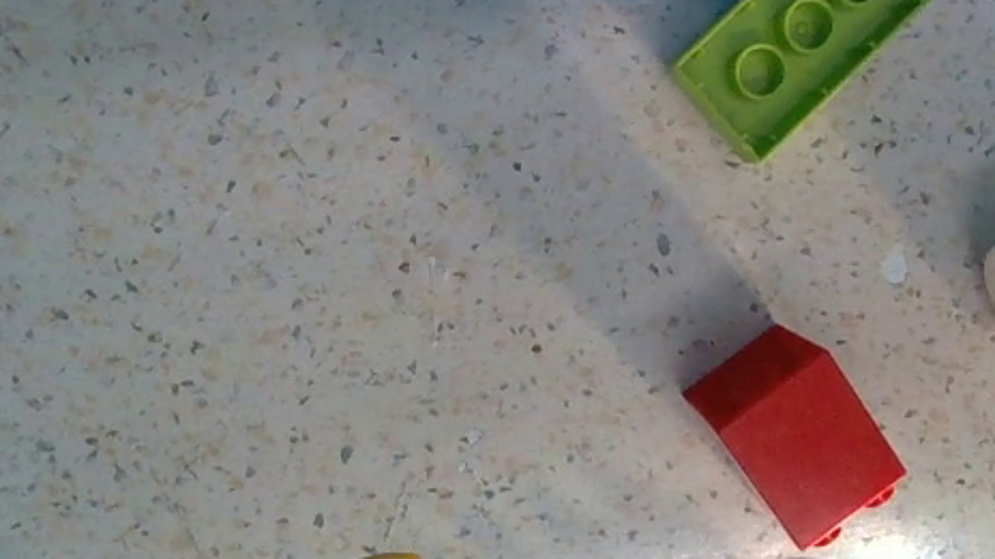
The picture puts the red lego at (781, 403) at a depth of 0.190 metres.
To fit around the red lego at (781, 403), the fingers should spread 0.031 metres.
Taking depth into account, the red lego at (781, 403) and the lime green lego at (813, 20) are 0.091 metres apart.
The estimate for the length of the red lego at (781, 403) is 0.047 metres.
